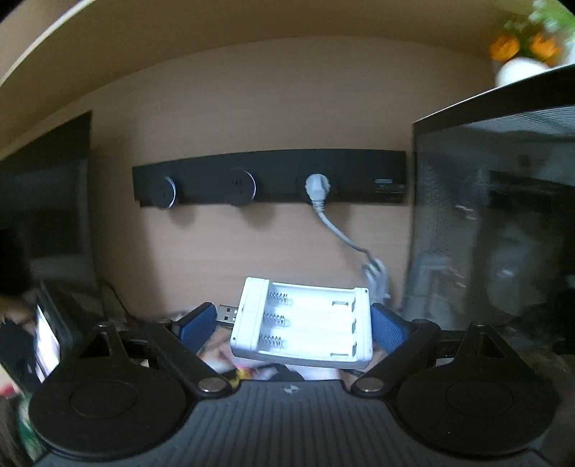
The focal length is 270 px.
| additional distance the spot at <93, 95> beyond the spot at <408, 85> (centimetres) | 7.1 |
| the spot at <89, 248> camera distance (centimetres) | 36.7 |
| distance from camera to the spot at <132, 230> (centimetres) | 48.6 |
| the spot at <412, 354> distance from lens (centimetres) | 6.8 |
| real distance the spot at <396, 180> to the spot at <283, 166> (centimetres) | 17.5 |
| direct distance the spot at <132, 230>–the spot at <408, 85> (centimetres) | 58.3 |
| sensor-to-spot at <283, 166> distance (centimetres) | 39.8 |
